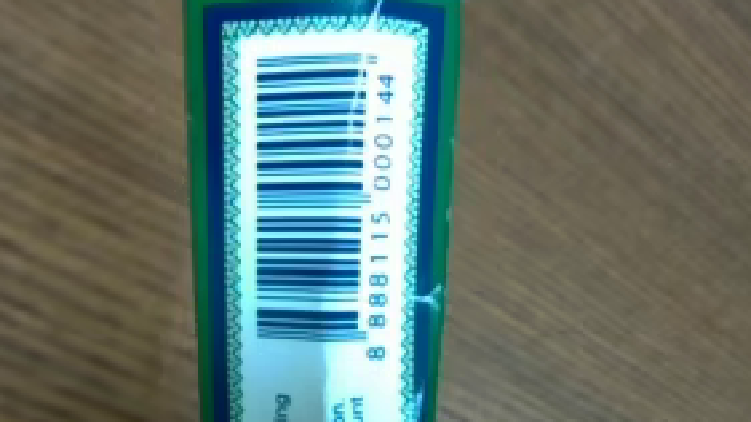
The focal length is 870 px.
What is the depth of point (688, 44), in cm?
18.7
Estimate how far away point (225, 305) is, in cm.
7.0
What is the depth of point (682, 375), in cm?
18.2
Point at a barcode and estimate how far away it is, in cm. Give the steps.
Location: (311, 86)
Opposite edges: (314, 54), (314, 340)
Size in pixels = 340 - 54 = 286 px
Actual size: about 2.2 cm
Distance from the camera = focal length * actual size / size in pixels = 870 * 2.2 / 286 = 6.7 cm
